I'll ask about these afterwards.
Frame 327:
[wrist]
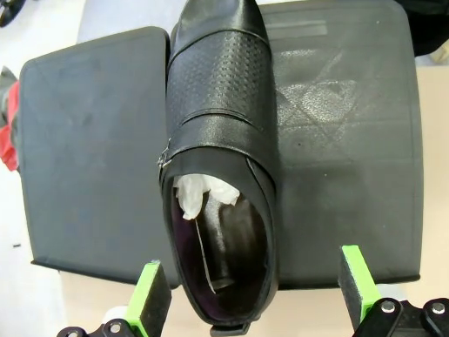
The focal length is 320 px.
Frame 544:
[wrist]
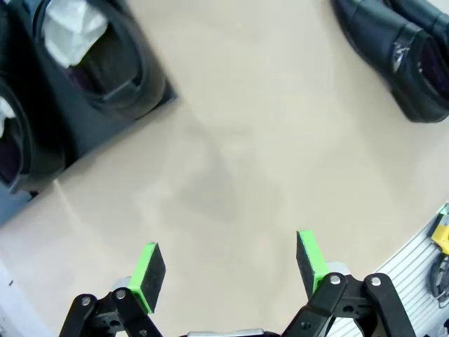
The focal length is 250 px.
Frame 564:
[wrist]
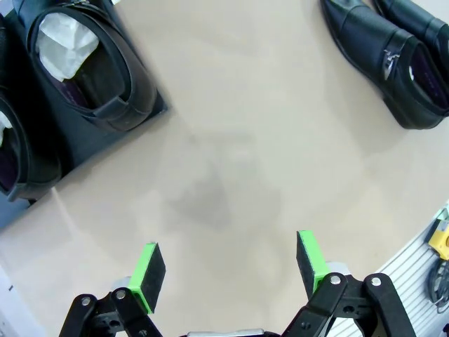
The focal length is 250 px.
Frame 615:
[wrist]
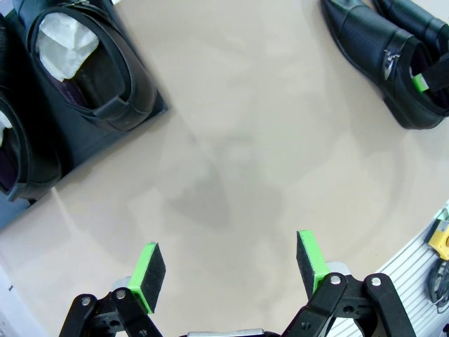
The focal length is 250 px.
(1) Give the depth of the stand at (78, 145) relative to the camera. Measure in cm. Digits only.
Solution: 26.3
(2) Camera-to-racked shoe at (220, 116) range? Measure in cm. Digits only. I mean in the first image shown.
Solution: 18.7
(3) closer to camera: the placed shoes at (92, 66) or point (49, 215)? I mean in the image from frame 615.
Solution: placed shoes at (92, 66)
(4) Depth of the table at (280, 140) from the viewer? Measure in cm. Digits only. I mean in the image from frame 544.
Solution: 33.0
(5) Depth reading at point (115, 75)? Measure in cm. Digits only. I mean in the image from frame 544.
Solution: 21.4
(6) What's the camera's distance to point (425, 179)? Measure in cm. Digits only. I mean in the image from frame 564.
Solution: 34.6
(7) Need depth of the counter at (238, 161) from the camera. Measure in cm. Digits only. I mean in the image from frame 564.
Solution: 33.6
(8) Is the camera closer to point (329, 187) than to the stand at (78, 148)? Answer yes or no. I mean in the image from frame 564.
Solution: No
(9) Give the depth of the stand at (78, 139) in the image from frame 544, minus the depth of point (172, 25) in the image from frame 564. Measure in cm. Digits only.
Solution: -6.9
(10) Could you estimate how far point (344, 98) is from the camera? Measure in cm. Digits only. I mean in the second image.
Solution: 32.8
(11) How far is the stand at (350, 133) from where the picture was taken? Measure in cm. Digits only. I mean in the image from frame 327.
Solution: 24.4
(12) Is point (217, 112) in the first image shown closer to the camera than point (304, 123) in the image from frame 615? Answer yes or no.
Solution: Yes
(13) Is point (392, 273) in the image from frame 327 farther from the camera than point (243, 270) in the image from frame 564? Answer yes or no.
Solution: No
